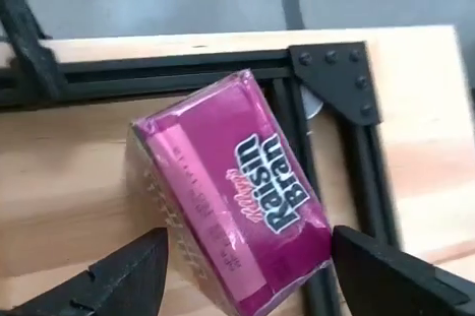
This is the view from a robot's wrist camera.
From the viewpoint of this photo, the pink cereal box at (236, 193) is 101 millimeters away.
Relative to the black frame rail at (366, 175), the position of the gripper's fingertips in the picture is lower.
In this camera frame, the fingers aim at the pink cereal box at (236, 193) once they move up.
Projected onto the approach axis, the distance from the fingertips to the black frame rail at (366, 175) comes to 128 millimeters.
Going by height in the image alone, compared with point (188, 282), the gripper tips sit higher.
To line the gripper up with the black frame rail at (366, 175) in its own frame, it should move 93 millimeters to the right and 21 millimeters down.
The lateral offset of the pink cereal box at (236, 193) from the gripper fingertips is 6 millimeters to the left.
